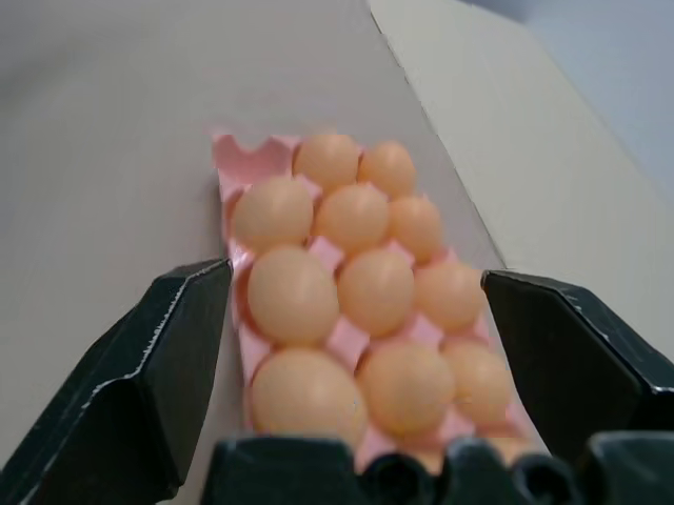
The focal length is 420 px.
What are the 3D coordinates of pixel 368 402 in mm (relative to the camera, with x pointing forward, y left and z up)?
(181, -16, -66)

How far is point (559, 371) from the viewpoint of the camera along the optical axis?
0.237ft

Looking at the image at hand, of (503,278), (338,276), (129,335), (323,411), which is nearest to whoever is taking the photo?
(129,335)

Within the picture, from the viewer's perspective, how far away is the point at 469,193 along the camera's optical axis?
371mm

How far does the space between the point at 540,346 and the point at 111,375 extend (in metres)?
0.07

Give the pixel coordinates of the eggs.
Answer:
[291,295]

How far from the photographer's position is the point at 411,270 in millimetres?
234

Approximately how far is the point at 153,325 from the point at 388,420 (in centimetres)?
14.0

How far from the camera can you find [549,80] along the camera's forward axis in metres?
0.69

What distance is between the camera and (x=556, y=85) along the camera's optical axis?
692 millimetres

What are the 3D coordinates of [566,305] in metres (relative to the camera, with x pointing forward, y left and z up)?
(0.071, -0.040, -0.009)

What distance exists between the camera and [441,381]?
0.18m

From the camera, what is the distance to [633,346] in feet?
0.20

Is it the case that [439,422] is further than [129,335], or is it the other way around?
[439,422]

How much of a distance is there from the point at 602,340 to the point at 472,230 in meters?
0.29

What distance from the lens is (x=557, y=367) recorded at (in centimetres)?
7.3

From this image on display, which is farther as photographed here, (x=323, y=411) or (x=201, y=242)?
(x=201, y=242)
